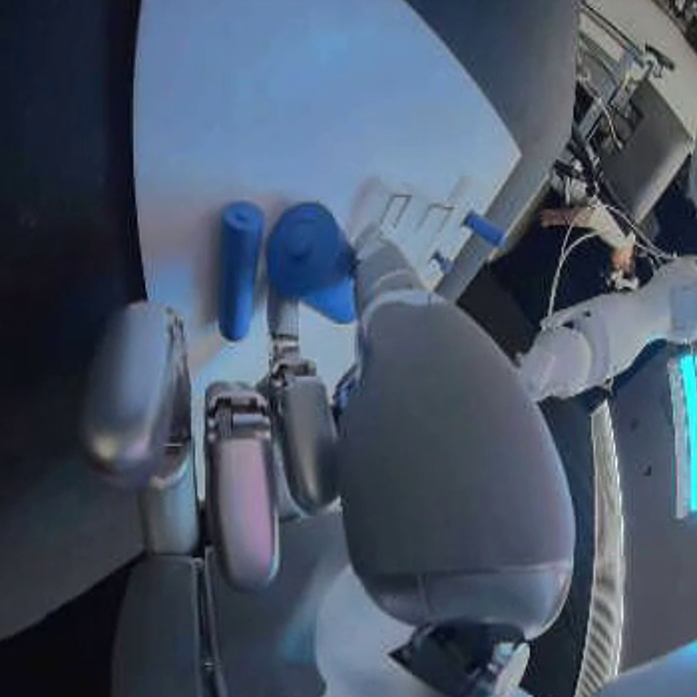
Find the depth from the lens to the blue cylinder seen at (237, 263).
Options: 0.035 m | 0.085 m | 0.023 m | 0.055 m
0.085 m
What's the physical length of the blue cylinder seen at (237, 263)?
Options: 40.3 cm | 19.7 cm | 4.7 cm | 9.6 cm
4.7 cm
